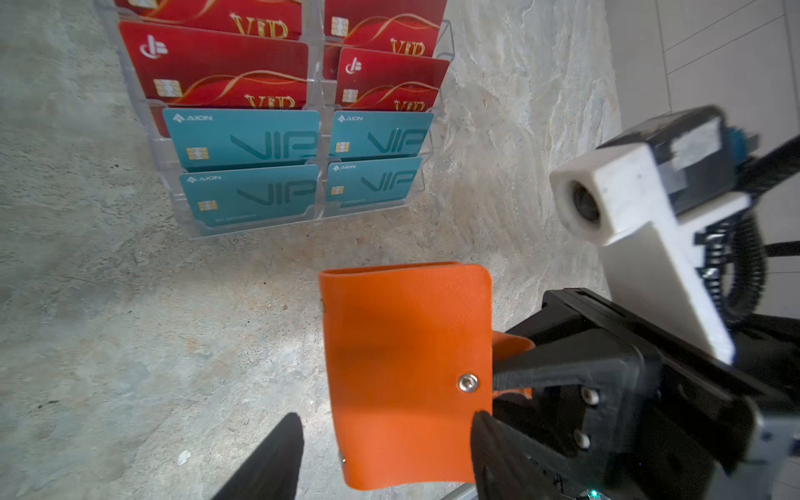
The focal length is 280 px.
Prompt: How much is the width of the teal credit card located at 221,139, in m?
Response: 0.036 meters

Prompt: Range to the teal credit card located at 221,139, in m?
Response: 0.172 meters

